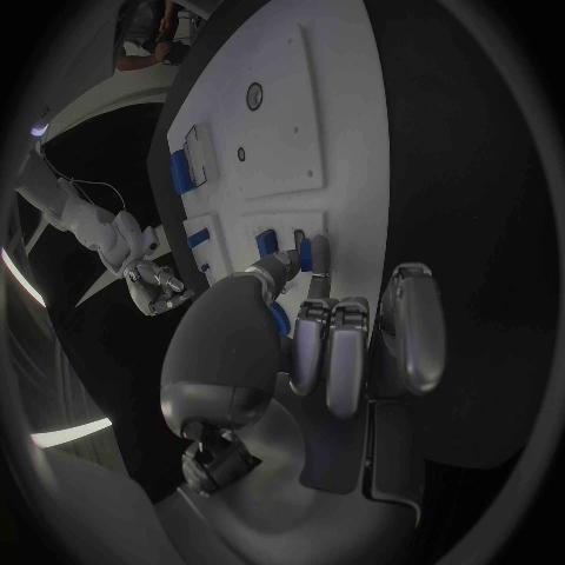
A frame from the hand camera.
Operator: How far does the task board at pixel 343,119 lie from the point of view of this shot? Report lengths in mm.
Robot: 88 mm
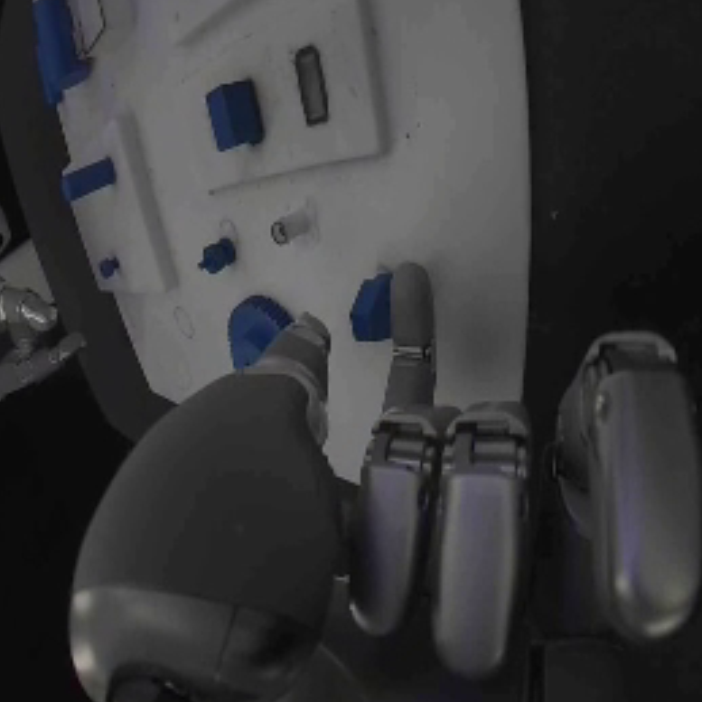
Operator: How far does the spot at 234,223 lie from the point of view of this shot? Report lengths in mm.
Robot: 196 mm
